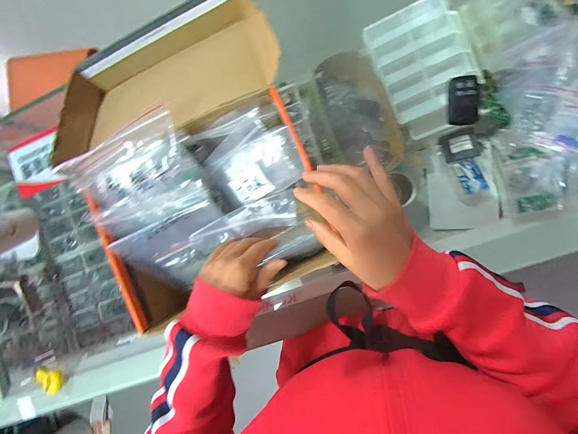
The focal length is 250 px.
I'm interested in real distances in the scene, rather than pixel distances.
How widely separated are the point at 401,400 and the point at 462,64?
633 mm

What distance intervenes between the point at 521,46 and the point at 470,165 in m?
0.282

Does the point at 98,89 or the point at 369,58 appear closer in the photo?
the point at 98,89

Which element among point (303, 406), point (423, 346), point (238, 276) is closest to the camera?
point (303, 406)

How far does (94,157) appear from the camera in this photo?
28.8 centimetres

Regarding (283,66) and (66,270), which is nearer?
(66,270)

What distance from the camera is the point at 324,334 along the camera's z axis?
0.344 m

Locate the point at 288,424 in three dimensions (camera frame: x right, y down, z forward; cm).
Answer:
(0.0, 15.4, 18.5)

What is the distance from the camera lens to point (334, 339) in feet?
1.102

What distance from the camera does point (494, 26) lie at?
0.510 m

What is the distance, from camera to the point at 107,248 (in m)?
0.309

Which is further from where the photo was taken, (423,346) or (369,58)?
(369,58)

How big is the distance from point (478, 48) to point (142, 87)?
0.679 meters

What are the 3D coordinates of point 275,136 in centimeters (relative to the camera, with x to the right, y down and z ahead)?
(-1.6, -9.6, 29.6)

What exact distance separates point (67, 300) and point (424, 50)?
1.032m

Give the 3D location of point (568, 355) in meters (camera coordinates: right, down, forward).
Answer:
(0.211, 0.105, 0.188)

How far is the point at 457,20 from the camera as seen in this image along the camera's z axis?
1.741 ft

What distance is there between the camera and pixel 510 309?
19.7 centimetres

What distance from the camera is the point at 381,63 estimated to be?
0.562m

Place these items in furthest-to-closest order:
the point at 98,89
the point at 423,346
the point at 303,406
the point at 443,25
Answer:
the point at 443,25, the point at 98,89, the point at 423,346, the point at 303,406

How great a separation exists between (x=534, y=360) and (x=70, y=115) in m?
0.591

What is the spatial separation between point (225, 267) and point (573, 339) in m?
0.301

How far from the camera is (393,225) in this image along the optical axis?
0.666 ft
